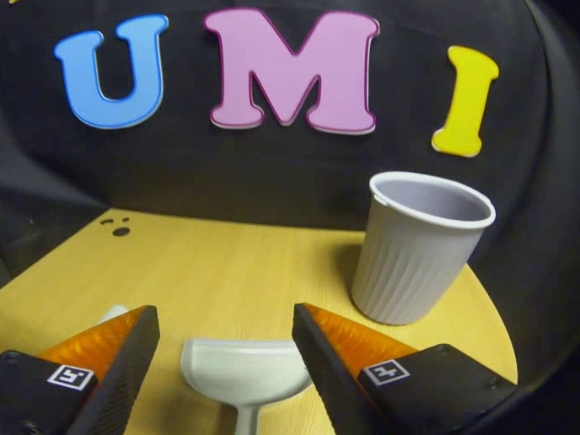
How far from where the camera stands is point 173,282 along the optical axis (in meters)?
0.54

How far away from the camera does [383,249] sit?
42.4cm

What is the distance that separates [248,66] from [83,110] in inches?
16.95

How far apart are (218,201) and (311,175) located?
0.26 metres

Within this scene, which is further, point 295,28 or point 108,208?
point 108,208

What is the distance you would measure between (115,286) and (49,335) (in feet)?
0.69

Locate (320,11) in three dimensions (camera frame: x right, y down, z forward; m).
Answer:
(0.095, -0.437, 0.375)

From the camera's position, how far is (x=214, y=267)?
1.971 feet

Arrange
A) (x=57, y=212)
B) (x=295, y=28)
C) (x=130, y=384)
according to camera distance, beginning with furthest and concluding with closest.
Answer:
(x=57, y=212) > (x=295, y=28) > (x=130, y=384)

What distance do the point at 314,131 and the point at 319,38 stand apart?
228 mm

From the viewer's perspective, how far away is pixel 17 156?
1.586 feet

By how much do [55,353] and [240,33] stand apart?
0.58m

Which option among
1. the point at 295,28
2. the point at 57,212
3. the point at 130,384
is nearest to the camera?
the point at 130,384

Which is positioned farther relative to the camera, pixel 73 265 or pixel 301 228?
pixel 301 228

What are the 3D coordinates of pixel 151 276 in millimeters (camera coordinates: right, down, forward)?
(-307, 160, 544)

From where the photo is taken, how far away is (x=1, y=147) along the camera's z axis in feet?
1.39

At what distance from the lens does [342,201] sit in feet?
2.27

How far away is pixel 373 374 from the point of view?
0.270ft

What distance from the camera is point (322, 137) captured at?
1.878 ft

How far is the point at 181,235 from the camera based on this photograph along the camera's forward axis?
695mm

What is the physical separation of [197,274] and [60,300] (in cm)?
33.6

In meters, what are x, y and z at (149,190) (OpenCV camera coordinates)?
(-0.381, -0.079, 0.662)
